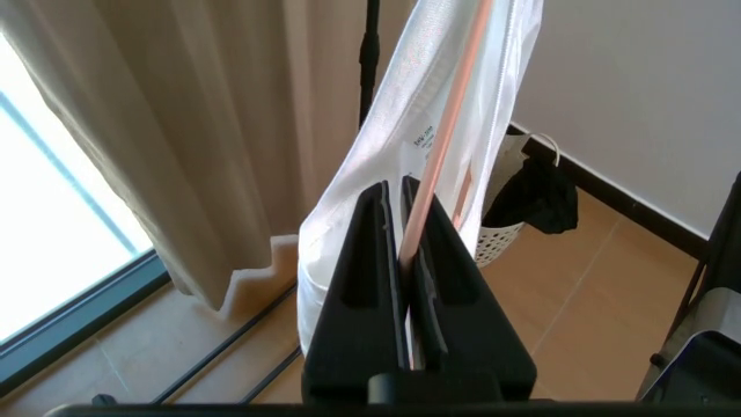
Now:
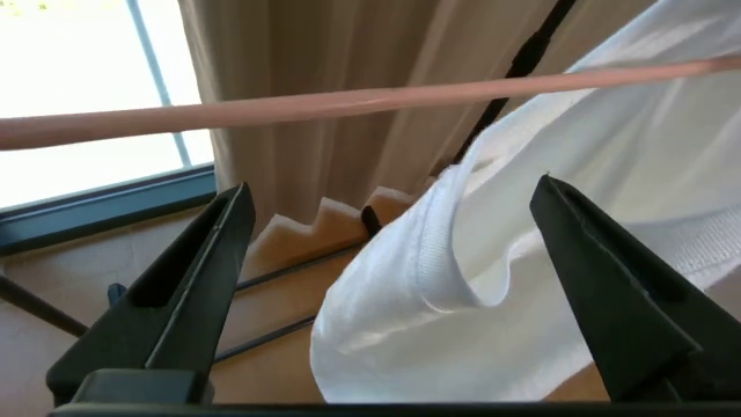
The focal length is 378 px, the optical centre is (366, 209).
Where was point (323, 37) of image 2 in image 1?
[202, 97]
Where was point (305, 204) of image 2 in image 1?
[256, 251]
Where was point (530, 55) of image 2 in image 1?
[370, 52]
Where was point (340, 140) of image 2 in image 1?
[261, 179]
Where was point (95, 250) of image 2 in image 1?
[67, 372]
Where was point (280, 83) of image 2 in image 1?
[182, 149]
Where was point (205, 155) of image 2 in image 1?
[146, 241]
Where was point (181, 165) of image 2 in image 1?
[129, 256]
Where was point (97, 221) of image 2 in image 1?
[60, 343]
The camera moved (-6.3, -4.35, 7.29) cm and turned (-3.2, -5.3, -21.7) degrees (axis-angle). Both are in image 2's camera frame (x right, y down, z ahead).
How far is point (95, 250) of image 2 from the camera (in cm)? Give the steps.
Match in image 1: (67, 372)
Lens distortion: small
Without the rotation = (67, 372) rotated by (3.2, 5.3, 21.7) degrees = (92, 233)
Shift in y = 233 − 250 = -17 px
Pixels from centre = 233 − 209 = 24 px
Depth = (focal length × move down − pixels from centre × move ahead) ÷ shift = (378 × (-4.35) − 24 × 7.29) ÷ (-17) = (-1644.3 − 174.96) ÷ (-17) = -1819.26 ÷ (-17) = 107.0 cm
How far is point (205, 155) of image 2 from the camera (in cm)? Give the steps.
Match in image 1: (146, 241)
Lens distortion: small
Without the rotation = (146, 241) rotated by (3.2, 5.3, 21.7) degrees = (197, 146)
Shift in y = 146 − 155 = -9 px, too small to triangulate
Depth ≈ 117.1 cm
